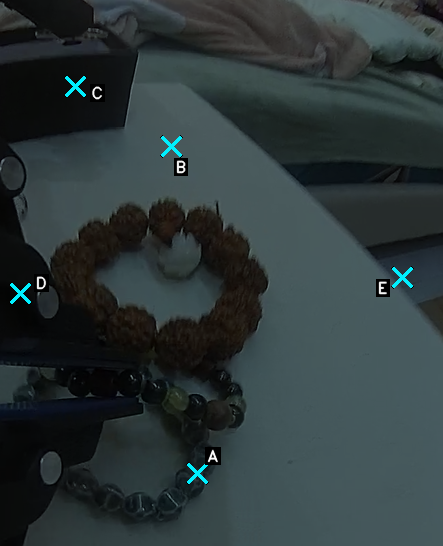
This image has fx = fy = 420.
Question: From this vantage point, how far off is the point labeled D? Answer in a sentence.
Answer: The point labeled D sits 7.5 cm from the camera.

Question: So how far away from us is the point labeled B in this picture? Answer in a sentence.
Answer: The camera is separated from the point labeled B by 28.1 cm.

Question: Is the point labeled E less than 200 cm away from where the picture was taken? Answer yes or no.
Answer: yes

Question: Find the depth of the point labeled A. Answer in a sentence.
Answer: Seen from the camera, the point labeled A lies at a depth of 12.2 cm.

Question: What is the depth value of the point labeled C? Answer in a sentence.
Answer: The point labeled C is at a depth of 24.4 cm.

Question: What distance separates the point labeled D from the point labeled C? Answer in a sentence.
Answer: Measured point to point, the point labeled D and the point labeled C are 22.0 cm apart.

